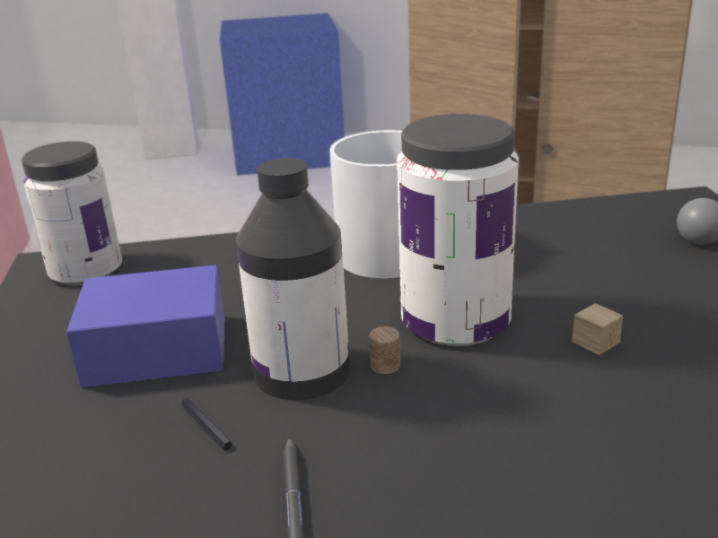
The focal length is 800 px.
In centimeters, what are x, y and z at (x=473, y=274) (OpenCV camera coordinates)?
(7.6, 0.4, 53.2)

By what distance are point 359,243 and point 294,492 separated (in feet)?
0.866

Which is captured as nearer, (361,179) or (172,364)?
(172,364)

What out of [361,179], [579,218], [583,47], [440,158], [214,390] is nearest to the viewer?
[440,158]

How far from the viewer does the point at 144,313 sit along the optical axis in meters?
0.536

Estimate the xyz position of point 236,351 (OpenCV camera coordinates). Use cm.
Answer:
(-8.8, 5.9, 57.3)

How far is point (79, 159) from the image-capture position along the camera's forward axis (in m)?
0.630

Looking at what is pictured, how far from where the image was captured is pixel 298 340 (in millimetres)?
497

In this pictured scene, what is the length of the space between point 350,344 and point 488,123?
0.182m

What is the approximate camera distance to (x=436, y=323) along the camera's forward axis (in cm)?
55.4

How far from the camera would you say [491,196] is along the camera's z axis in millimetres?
510

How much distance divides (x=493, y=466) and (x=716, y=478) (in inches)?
4.75

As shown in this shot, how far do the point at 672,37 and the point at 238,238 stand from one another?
175.0 centimetres

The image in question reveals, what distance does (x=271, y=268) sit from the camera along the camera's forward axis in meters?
0.474

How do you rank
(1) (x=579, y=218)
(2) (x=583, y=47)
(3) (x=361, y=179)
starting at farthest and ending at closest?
1. (2) (x=583, y=47)
2. (1) (x=579, y=218)
3. (3) (x=361, y=179)

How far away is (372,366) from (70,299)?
0.273 m

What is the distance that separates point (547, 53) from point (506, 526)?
1.793 m

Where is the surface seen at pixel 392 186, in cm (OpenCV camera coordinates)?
(2.6, -6.4, 62.2)

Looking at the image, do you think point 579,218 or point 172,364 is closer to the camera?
point 172,364

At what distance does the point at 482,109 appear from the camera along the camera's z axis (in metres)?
2.009

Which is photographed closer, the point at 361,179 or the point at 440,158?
the point at 440,158

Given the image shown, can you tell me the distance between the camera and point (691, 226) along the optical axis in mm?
666

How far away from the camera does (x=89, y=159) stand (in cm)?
63.8
